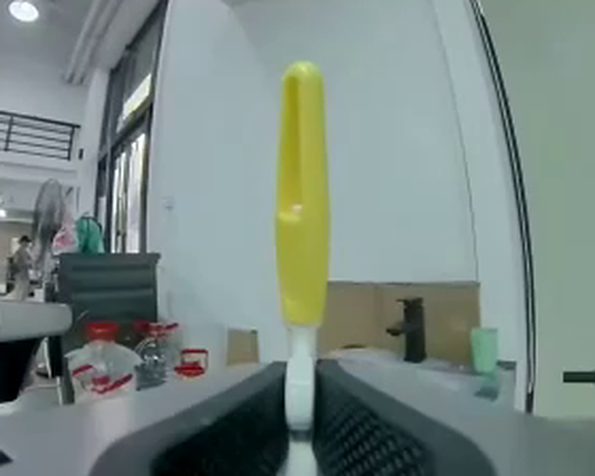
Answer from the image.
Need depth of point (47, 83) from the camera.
4.59 meters
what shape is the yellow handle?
It's long and narrow with a rounded top end.
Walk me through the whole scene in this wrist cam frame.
A gripper with dark textured fingers is in the foreground, with an upright yellow and white tool between them. Behind it are a black faucet, a light green container and some clear containers with red tops, in front of a tall white wall. On the left there's a dark chair back, a standing fan and tall dark-framed windows.
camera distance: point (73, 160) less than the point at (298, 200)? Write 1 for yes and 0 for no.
0
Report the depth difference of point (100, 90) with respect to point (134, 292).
3.42 meters
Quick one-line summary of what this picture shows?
A close view from a robot or hand-held gripper holding a yellow-handled tool upright in a bright indoor room with a sink area behind it.
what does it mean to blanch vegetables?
Boil briefly, then chill in ice water.
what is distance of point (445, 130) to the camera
0.88 meters
